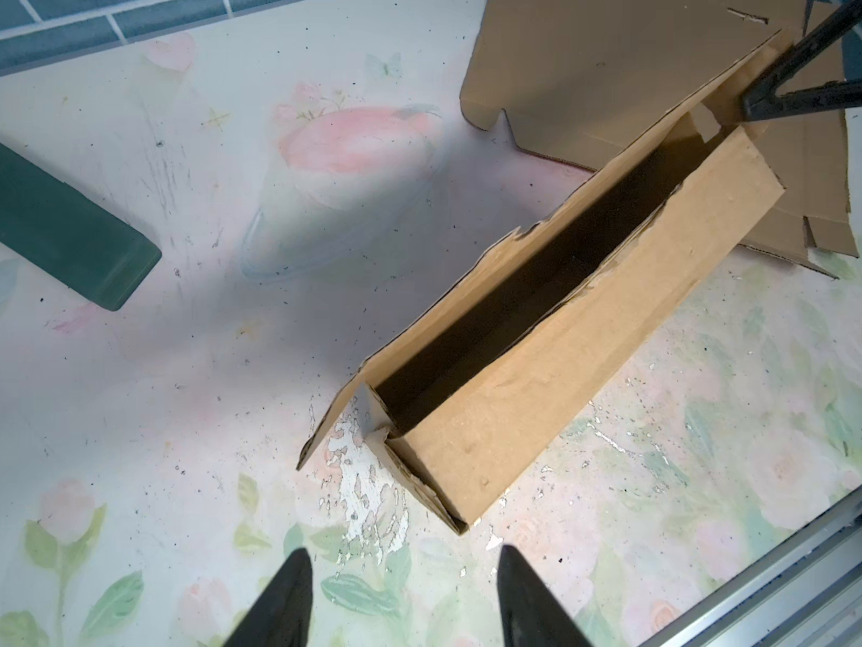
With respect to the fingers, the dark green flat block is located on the left.
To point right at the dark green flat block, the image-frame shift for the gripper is up.
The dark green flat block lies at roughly 12.2 inches from the camera.
